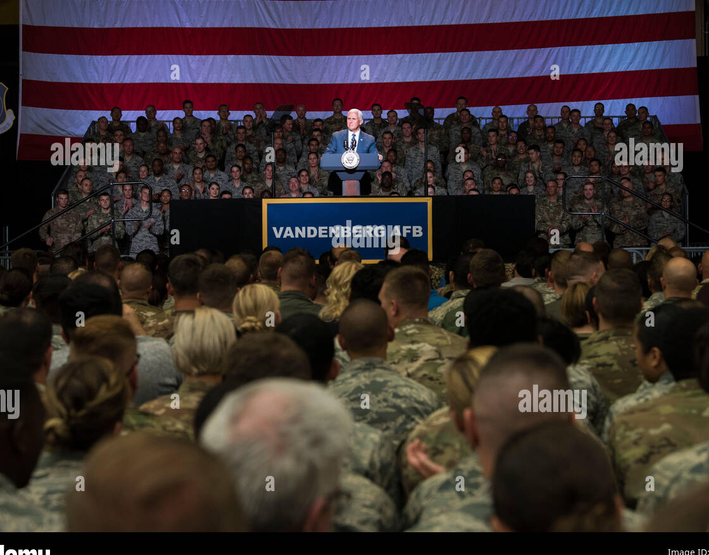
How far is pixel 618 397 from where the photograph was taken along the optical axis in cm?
399

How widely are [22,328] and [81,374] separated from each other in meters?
1.12

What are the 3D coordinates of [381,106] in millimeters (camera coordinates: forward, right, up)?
(15214, 447, 2850)

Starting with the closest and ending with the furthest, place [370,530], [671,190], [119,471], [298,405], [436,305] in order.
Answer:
[119,471] → [298,405] → [370,530] → [436,305] → [671,190]

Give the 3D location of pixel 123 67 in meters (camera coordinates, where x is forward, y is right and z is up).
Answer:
(15.10, -3.79, 3.46)

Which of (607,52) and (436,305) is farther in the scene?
(607,52)

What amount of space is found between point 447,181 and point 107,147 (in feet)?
16.7

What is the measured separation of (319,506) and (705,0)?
61.1 ft

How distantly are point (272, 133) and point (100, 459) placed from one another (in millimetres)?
12814

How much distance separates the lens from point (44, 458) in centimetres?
240

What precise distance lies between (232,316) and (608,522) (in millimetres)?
3512

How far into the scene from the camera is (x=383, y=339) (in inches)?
138

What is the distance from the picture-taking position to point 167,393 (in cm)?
394

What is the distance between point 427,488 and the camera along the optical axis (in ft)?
7.95

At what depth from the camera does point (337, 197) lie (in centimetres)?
976

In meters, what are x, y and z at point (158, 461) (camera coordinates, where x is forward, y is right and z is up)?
(1.27, -0.27, -0.25)

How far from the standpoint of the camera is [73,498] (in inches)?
51.4

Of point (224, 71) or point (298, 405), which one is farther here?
point (224, 71)

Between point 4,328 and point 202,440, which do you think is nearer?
point 202,440

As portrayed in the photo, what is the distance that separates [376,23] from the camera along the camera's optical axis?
14.9 metres

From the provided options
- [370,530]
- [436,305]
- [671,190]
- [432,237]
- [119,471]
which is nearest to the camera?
[119,471]

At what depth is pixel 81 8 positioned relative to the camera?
14937 millimetres

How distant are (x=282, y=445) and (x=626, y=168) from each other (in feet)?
41.0
